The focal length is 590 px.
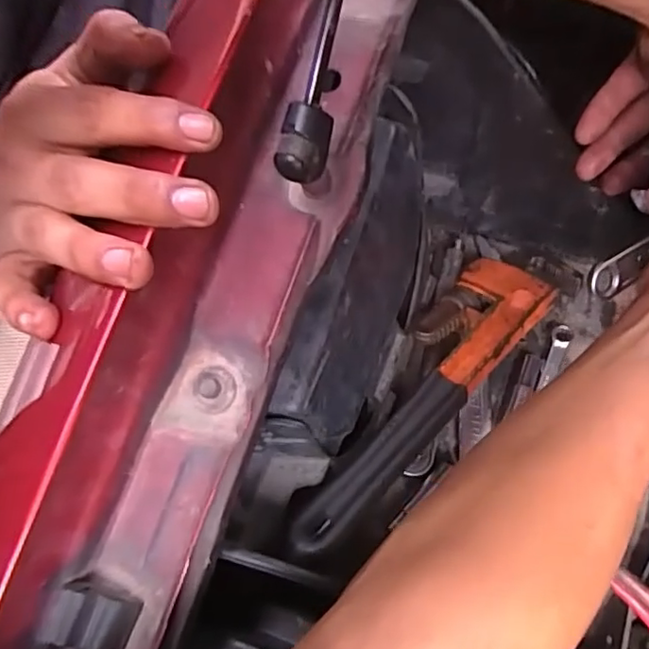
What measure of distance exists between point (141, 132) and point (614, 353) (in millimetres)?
213

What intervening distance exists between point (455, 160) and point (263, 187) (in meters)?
0.210

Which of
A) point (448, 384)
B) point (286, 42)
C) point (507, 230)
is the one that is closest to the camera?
point (286, 42)

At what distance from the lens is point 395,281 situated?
379 millimetres

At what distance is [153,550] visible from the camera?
0.788ft

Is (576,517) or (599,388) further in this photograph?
(599,388)

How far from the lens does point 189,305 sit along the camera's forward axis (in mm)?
263

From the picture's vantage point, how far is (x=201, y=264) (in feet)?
0.870

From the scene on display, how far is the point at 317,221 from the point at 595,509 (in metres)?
0.168

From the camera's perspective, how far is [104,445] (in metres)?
0.236

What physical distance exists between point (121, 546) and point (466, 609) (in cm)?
14.1

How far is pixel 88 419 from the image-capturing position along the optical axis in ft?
0.749

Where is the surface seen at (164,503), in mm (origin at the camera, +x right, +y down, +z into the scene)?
(-63, 74, 247)

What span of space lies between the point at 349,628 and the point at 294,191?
0.185 m

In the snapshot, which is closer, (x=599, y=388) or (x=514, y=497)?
(x=514, y=497)

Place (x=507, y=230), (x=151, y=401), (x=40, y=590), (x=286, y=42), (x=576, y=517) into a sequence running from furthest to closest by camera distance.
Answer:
1. (x=507, y=230)
2. (x=286, y=42)
3. (x=151, y=401)
4. (x=40, y=590)
5. (x=576, y=517)

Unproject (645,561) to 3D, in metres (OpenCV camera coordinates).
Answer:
(0.214, 0.159, 0.349)

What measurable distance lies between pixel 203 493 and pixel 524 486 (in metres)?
0.129

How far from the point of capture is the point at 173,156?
0.248m

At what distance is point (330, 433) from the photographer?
0.328 metres

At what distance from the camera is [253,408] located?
25.3 cm

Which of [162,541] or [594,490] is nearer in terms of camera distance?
[594,490]

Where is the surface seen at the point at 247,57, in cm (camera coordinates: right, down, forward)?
(-2.9, -10.8, 26.8)
